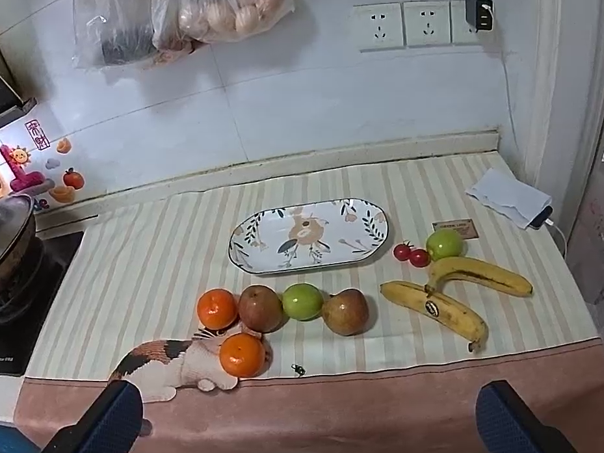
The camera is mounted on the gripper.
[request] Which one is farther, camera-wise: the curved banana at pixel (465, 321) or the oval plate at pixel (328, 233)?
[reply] The oval plate.
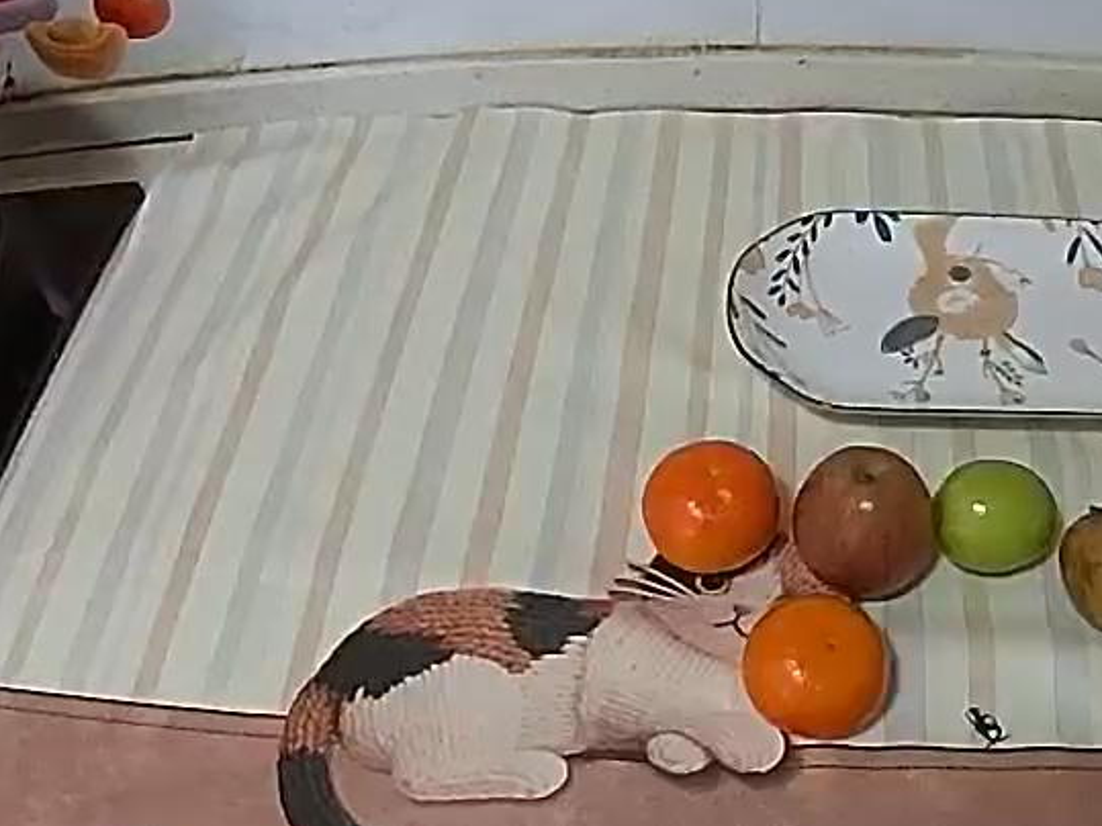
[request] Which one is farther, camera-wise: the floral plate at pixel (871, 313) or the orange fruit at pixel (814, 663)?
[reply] The floral plate.
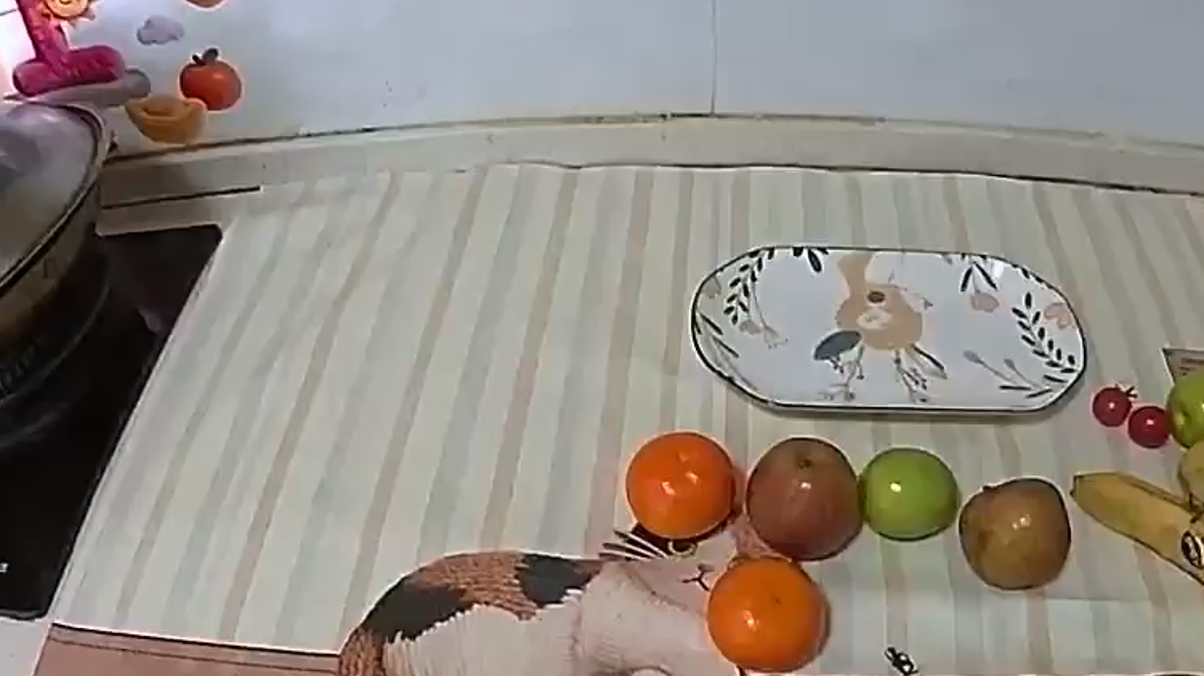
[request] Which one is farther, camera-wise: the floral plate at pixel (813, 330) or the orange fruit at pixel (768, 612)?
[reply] The floral plate.
